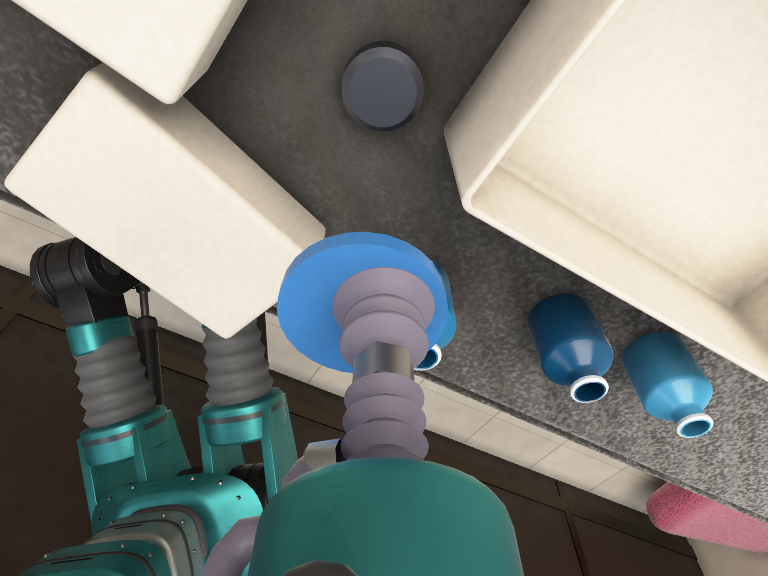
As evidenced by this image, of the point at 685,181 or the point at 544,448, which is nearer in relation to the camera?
the point at 685,181

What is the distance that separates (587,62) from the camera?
10.73 inches

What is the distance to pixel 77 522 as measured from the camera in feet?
3.095

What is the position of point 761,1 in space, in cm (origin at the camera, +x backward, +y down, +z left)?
(-25.5, -14.3, -18.9)

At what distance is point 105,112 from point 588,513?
6.294 feet

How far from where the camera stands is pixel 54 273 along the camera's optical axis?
2.285 feet

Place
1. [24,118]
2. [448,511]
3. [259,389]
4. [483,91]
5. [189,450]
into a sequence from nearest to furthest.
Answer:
1. [448,511]
2. [483,91]
3. [24,118]
4. [259,389]
5. [189,450]

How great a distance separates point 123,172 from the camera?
26.2cm

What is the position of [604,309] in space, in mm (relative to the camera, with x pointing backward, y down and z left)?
(-385, 16, -166)

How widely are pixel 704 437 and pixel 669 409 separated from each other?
16.4 centimetres

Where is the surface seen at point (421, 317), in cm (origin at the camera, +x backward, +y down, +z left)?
(-11.7, 0.7, -0.9)

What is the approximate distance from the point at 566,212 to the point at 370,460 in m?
0.279

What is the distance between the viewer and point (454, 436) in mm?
1640

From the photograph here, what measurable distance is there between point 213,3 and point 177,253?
0.451 ft

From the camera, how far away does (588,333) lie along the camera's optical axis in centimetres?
33.8

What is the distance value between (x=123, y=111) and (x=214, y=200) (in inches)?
2.29

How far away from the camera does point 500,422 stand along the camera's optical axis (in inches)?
62.89

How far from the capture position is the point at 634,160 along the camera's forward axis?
1.006ft

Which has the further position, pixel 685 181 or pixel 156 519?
pixel 156 519

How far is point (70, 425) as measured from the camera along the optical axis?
3.463 ft

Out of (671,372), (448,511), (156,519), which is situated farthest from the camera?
(156,519)

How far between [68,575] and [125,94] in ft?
1.523

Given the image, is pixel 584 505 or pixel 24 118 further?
pixel 584 505
